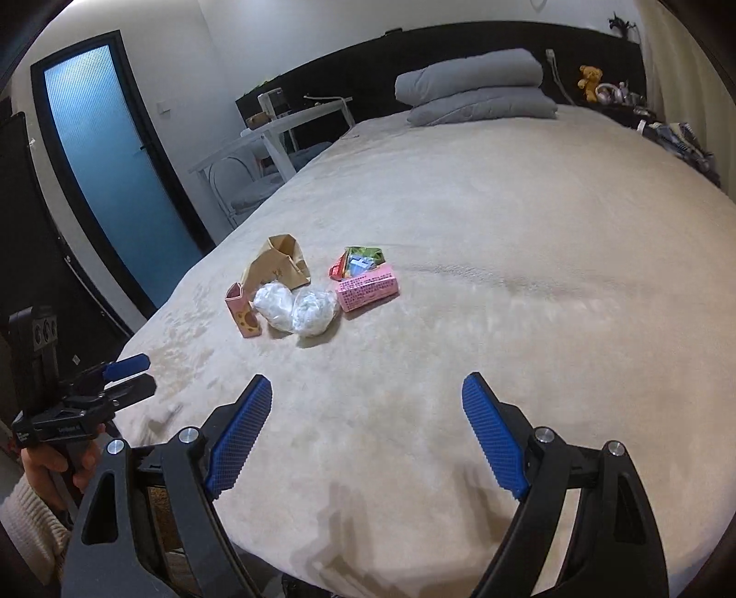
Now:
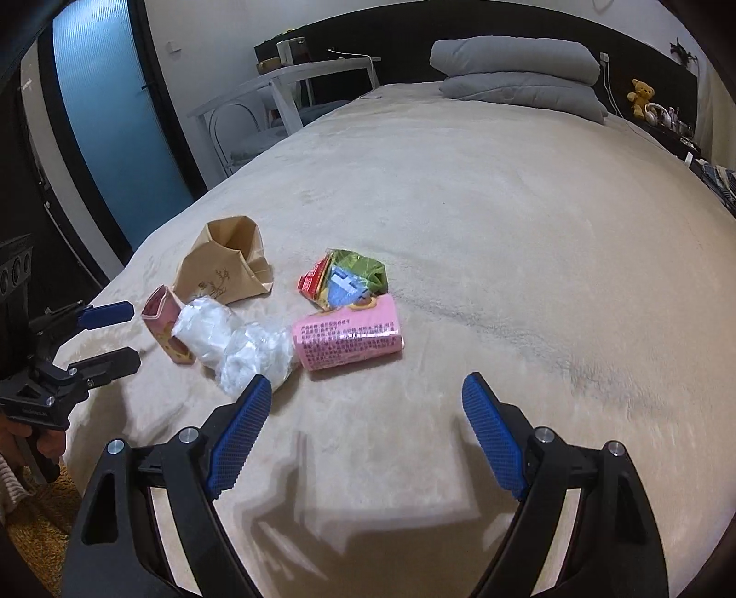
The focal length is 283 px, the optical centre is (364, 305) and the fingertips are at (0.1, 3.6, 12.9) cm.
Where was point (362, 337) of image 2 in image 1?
[374, 282]
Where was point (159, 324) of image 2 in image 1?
[241, 303]
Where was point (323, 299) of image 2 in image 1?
[347, 276]
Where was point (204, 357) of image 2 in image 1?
[275, 319]
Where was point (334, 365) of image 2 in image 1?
[361, 304]
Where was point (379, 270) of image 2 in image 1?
[379, 251]
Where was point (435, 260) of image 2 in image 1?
[413, 243]
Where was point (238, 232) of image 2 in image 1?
[284, 245]
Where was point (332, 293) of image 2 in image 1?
[353, 270]
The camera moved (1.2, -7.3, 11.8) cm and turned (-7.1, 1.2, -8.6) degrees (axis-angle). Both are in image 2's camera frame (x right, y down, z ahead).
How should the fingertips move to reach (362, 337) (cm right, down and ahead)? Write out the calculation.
Match in image 1: (374, 282)
Lens distortion: small
Corrected for the turn = (374, 282) rotated by (7.1, -1.2, 8.6) degrees = (374, 248)
Parallax in y = 248 - 337 = -89 px
Pixels from centre = 248 - 305 = -57 px
Depth = (focal length * move down - pixels from centre * move ahead) / parallax = (283 * (-7.3) - (-57) * 11.8) / (-89) = (-2065.9 - (-672.6)) / (-89) = -1393.3 / (-89) = 15.7 cm
Right of the camera = (x - centre x) * depth / focal length = (362 - 364) * 15.7 / 283 = -0.1 cm
Down from the camera = (y - centre y) * depth / focal length = (337 - 305) * 15.7 / 283 = 1.8 cm
Offset = (right, down, depth) - fingertips = (-0.1, 1.8, 15.7) - (0.1, 3.6, 12.9) = (-0.2, -1.8, 2.8) cm
Between the fingers? no
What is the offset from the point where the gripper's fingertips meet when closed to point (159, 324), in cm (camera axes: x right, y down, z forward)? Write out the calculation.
Match in image 1: (241, 303)
Lens distortion: too large to triangulate
Depth by eye: about 16.9 cm
Right of the camera: about -15.2 cm
Down from the camera: about 1.4 cm
Offset = (right, down, depth) - fingertips = (-15.2, 1.4, 16.9) - (0.1, 3.6, 12.9) = (-15.3, -2.2, 4.0) cm
Between the fingers? no
